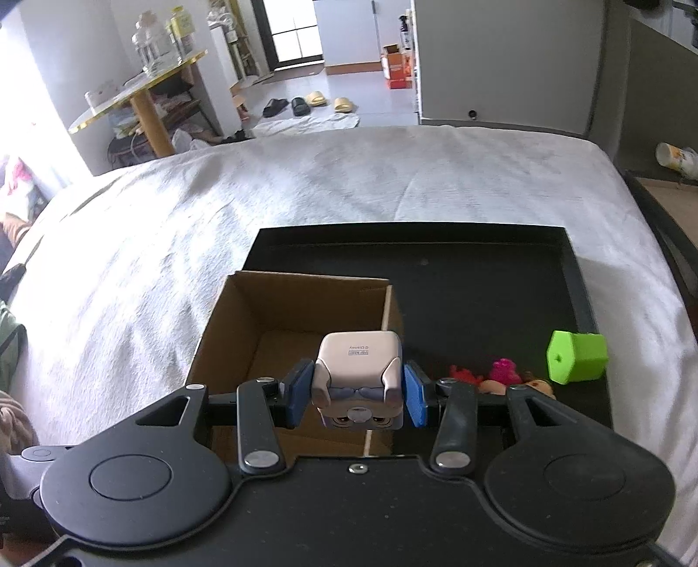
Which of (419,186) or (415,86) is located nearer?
(419,186)

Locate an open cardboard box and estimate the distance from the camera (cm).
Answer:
(279,319), 33.6 cm

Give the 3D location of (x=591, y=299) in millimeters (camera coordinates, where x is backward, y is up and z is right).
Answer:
(-333, -15, 295)

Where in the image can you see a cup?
(676, 157)

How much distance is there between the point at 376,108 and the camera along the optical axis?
181.5 centimetres

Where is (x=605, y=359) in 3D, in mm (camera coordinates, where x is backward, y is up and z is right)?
(-246, -71, 245)

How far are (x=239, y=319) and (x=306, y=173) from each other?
0.374 meters

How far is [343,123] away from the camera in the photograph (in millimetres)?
1663

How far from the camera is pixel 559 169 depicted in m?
0.495

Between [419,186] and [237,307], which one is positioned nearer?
[237,307]

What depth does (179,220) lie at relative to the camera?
57.5 cm

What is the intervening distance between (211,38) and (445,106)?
4.608 ft

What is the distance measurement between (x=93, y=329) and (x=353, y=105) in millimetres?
1895

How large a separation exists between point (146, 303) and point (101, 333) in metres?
0.110

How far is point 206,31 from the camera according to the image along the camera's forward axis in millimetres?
1255

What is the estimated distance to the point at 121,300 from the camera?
1.506 feet

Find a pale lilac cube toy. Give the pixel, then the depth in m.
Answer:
(358,375), 0.123 m

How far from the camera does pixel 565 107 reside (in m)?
1.231

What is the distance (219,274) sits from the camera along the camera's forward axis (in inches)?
17.69

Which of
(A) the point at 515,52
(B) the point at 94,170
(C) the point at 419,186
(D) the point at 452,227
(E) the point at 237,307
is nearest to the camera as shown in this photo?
(E) the point at 237,307

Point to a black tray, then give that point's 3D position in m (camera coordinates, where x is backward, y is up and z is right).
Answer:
(480,271), at (-0.382, 0.020, 0.152)

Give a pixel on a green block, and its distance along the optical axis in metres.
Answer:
(576,356), 0.251 metres
